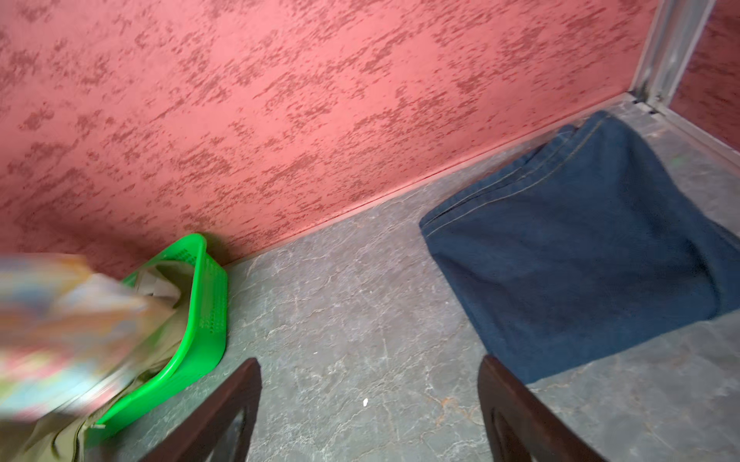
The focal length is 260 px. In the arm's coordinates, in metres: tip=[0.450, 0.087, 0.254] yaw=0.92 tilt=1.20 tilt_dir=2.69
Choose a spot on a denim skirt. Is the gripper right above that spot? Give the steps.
Denim skirt: at (580, 247)
Spot straight below the gripper: (469, 420)
Gap right in the picture ≈ 0.152 m
Gap up in the picture ≈ 0.134 m
Picture right, in the arm's axes = (cos(yaw), sin(yaw)) = (cos(0.92), sin(0.92)) = (0.606, 0.796)
Picture up, in the arm's axes = (-sin(yaw), cos(yaw)) = (-0.796, 0.606)
Move = gap right × picture right + gap up × picture up = 0.152 × (0.606, 0.796) + 0.134 × (-0.796, 0.606) = (-0.015, 0.202) m
Target = tip + move = (0.450, 0.087) + (-0.015, 0.202) = (0.435, 0.289) m
Distance to move = √((-0.015)² + 0.202²) = 0.203 m
Lined up (within 0.02 m)? 0.203 ≥ 0.02, so no
